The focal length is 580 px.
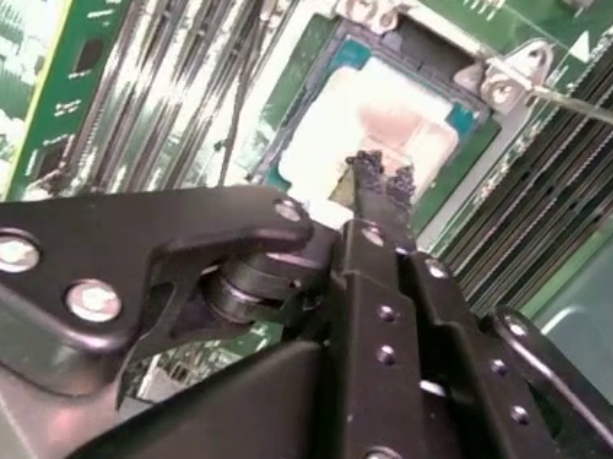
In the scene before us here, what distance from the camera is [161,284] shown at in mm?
97

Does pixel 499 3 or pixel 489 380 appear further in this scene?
pixel 499 3

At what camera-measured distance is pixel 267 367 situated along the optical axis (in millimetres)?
80

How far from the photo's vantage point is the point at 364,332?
85mm

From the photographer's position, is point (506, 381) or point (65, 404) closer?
point (65, 404)

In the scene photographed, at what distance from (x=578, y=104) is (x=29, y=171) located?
14.5 cm

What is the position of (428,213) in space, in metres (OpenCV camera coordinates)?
(0.040, -0.005, 0.187)

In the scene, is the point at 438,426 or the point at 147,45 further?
the point at 147,45

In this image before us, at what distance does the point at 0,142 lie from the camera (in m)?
0.180

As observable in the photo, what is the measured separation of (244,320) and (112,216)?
0.035 meters

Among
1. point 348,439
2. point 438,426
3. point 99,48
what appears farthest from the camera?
point 99,48

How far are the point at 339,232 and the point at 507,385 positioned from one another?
4.8 cm

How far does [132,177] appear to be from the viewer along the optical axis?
18.2 centimetres

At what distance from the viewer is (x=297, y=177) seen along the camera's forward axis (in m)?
0.175

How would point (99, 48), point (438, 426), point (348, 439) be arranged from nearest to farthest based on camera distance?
point (348, 439)
point (438, 426)
point (99, 48)

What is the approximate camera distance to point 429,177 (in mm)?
174

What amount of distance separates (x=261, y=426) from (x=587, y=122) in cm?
14.7

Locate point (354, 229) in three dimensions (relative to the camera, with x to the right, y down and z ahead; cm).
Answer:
(1.0, 0.0, 12.1)

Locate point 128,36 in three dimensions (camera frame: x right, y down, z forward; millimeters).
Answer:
(-49, -53, 159)

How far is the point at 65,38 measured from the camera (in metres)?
0.134

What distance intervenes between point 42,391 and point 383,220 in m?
0.090

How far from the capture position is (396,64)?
16.0 centimetres
